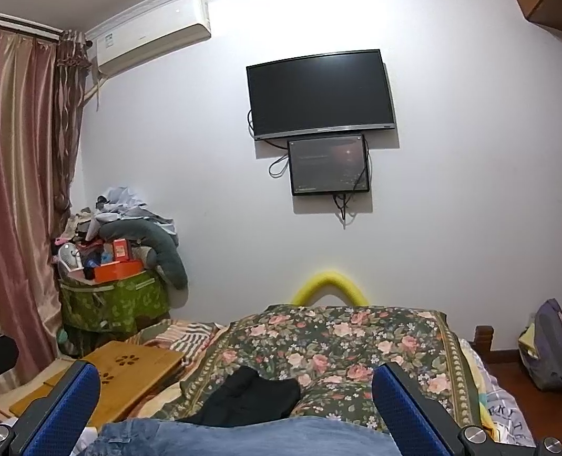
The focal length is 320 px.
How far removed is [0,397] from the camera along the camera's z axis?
0.80 metres

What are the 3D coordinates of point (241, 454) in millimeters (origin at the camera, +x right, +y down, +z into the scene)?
(-48, 329, 389)

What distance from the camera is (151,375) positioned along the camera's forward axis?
822 millimetres

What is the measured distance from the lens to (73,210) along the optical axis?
199.1 centimetres

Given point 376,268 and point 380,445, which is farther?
point 376,268

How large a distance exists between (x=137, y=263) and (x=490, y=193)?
1981 millimetres

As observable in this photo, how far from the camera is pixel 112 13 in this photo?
1.78 metres

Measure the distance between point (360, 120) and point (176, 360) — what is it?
1351 millimetres

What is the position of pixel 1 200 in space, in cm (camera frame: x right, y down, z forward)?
(-152.4, -22.5, 131.7)

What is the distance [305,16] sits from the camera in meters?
1.60

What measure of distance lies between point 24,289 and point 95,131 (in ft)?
4.09

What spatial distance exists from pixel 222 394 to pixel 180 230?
138.3 cm

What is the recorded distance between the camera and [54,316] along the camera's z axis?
5.069 feet

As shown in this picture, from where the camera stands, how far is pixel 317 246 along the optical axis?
1729mm

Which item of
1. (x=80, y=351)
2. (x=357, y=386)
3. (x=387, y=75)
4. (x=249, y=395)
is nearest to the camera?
(x=357, y=386)

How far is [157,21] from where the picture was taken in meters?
1.67

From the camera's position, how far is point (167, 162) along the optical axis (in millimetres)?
1902

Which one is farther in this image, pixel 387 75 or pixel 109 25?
pixel 109 25

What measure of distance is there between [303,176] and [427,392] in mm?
1212

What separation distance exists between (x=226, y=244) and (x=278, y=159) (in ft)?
1.85

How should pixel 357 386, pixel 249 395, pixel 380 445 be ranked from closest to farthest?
1. pixel 380 445
2. pixel 357 386
3. pixel 249 395

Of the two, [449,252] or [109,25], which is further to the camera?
[109,25]

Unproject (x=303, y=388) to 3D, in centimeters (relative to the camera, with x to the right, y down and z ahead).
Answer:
(6.7, 40.4, 75.7)
